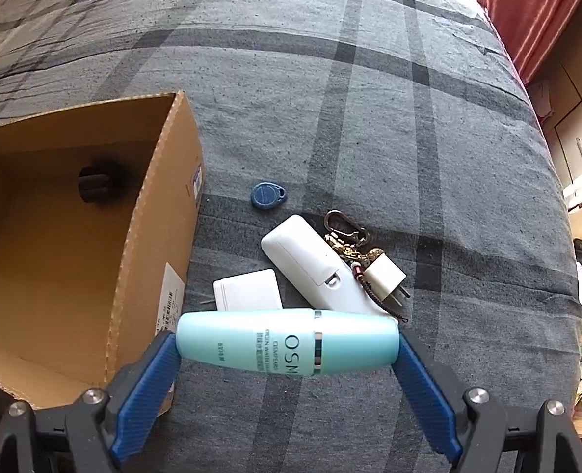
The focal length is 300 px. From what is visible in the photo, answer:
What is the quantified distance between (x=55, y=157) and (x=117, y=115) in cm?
11.7

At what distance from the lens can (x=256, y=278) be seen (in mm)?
238

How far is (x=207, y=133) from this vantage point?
0.31 metres

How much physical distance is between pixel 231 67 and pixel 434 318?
0.39m

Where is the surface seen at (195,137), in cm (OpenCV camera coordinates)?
(-7.7, -8.1, 22.8)

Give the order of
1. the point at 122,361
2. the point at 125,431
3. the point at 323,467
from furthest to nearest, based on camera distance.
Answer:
the point at 323,467, the point at 122,361, the point at 125,431

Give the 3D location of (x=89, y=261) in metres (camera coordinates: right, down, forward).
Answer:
(-0.198, 0.022, 0.249)

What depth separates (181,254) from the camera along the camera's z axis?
0.749 feet

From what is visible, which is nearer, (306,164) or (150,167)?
(150,167)

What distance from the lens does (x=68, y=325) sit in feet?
0.74

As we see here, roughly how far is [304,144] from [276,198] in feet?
0.24

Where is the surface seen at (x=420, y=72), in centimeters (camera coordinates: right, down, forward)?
(19.6, -25.1, 38.0)

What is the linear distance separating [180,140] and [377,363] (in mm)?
184

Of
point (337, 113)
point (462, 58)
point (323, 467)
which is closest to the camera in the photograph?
point (323, 467)

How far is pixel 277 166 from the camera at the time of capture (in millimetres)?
298

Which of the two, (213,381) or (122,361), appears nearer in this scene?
(122,361)

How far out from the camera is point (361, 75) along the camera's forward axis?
0.36m

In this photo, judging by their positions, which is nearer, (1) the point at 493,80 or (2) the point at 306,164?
(2) the point at 306,164

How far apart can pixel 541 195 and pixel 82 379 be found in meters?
0.57

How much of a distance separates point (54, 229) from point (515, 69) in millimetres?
834

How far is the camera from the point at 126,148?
229 mm

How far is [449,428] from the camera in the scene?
2.37 inches

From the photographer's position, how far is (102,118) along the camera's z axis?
19.4 cm
